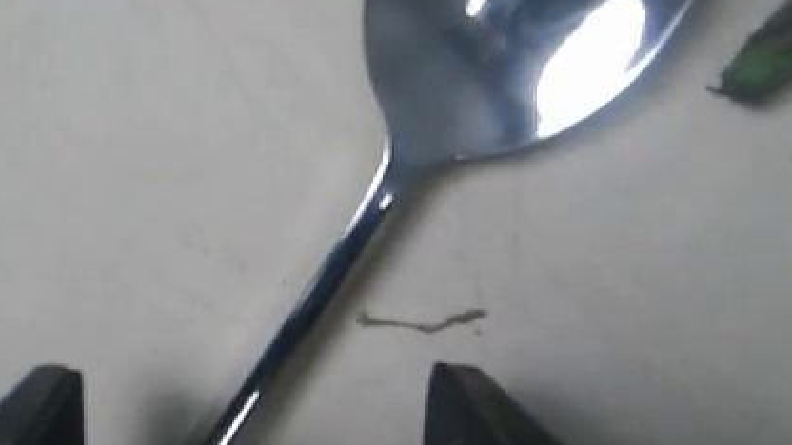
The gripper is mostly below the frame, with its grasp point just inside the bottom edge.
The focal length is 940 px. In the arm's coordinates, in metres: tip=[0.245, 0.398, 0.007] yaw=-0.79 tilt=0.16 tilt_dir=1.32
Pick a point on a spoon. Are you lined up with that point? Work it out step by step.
Spoon: pixel (539, 16)
Where the gripper would land: (267, 376)
Error right in the picture ≈ 0.034 m
Error up in the picture ≈ 0.053 m
Picture right, in the arm's axes = (cos(yaw), sin(yaw)) = (cos(-0.79), sin(-0.79)) = (0.704, -0.710)
Picture up, in the arm's axes = (-sin(yaw), cos(yaw)) = (0.710, 0.704)
Move = error right × picture right + error up × picture up = 0.034 × (0.704, -0.710) + 0.053 × (0.710, 0.704) = (0.062, 0.013) m
Target = tip + move = (0.245, 0.398) + (0.062, 0.013) = (0.307, 0.411) m
Distance to move = √(0.062² + 0.013²) = 0.063 m
Lined up (within 0.02 m)? 0.063 ≥ 0.02, so no
